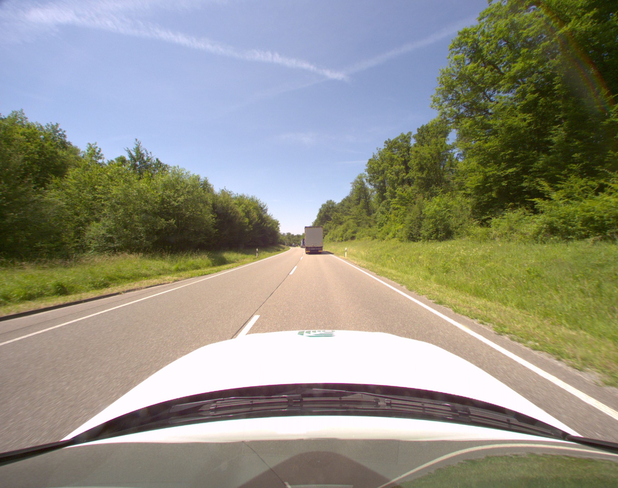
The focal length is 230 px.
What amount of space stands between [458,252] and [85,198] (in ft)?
86.0

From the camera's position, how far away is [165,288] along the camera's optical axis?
28.2 feet

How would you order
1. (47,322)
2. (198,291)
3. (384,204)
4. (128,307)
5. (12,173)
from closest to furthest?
(47,322) < (128,307) < (198,291) < (12,173) < (384,204)

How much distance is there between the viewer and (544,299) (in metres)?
5.40

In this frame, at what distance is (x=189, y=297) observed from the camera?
6.85 meters

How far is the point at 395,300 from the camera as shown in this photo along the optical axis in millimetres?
6058

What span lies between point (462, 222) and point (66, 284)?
2226cm

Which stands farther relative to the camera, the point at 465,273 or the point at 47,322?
the point at 465,273

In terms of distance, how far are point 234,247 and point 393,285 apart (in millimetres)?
34667

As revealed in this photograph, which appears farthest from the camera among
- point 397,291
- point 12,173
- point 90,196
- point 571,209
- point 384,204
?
point 384,204

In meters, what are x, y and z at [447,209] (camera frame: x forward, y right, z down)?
(19.10, 11.12, -2.68)

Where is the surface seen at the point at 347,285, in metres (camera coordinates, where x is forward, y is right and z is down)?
(8.29, 1.22, 1.53)

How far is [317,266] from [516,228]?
451 inches

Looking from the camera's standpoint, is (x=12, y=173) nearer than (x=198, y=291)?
No

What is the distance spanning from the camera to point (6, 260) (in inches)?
421

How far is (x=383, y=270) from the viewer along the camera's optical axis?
1281cm

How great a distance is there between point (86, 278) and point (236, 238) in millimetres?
27348

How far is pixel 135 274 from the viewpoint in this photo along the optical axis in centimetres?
1217

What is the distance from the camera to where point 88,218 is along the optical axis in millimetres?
17719

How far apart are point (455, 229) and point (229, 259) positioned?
69.7 feet

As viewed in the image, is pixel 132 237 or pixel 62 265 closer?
pixel 62 265

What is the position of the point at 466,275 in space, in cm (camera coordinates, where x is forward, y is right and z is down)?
(959, 637, 136)

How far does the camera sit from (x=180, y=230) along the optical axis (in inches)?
871
